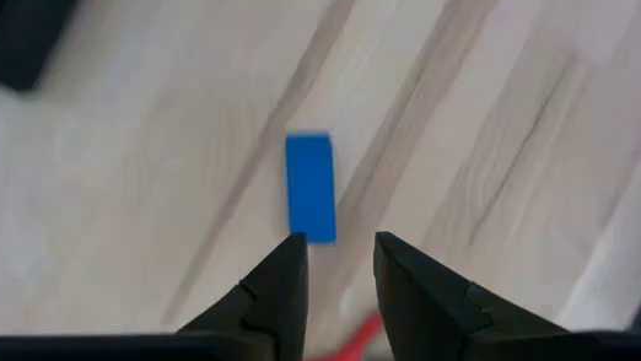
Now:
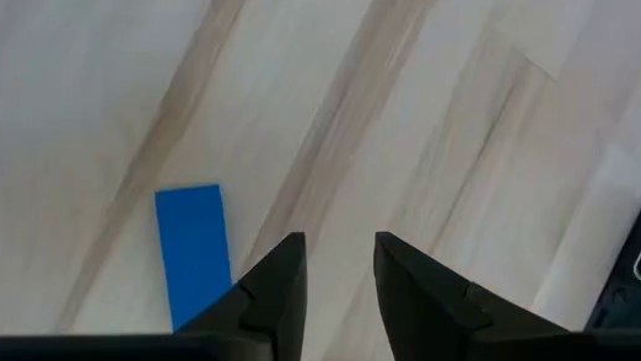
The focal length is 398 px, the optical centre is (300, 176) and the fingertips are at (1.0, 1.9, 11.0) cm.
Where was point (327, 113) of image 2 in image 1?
[406, 91]
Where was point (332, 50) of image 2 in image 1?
[412, 43]
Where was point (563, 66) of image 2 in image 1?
[611, 57]
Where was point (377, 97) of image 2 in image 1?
[445, 81]
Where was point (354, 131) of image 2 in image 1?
[426, 107]
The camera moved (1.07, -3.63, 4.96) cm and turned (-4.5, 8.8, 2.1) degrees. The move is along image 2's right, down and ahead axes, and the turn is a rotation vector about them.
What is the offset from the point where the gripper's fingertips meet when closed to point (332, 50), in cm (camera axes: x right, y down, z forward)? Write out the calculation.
In image 1: (412, 43)
Lens distortion: small
Corrected for the turn = (412, 43) rotated by (4.5, -8.8, -2.1) degrees = (345, 9)
Shift in y = 9 − 50 = -41 px
Pixels from centre = 9 − 176 = -167 px
Depth = (focal length × move down − pixels from centre × move ahead) ÷ shift = (398 × (-3.63) − (-167) × 4.96) ÷ (-41) = (-1444.74 − (-828.32)) ÷ (-41) = -616.42 ÷ (-41) = 15.0 cm
Right of the camera = (x − centre x) × depth ÷ focal length = (332 − 300) × 15.0 ÷ 398 = 1.2 cm
Down from the camera = (y − centre y) × depth ÷ focal length = (50 − 176) × 15.0 ÷ 398 = -4.7 cm
From the fingertips = (right, down, depth) − fingertips = (1.2, -4.7, 15.0) − (1.0, 1.9, 11.0) = (0.2, -6.6, 4.0) cm
Would closing now pinch that exact spot? no
